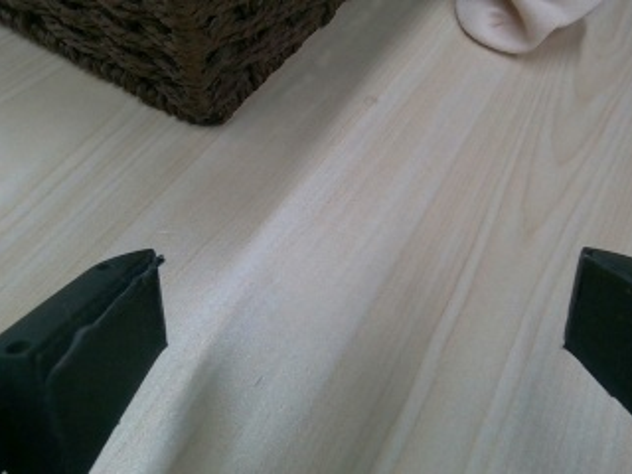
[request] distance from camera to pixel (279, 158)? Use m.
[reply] That's 0.162 meters.
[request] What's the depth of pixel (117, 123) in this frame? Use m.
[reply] 0.162 meters, roughly.
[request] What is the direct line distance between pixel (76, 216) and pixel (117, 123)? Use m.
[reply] About 0.041 meters apart.
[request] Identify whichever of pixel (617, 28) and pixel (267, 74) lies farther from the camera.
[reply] Pixel (617, 28) is deeper.
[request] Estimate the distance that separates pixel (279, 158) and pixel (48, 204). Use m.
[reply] My estimate is 0.080 meters.
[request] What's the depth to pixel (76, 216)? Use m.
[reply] 0.142 meters from the camera.
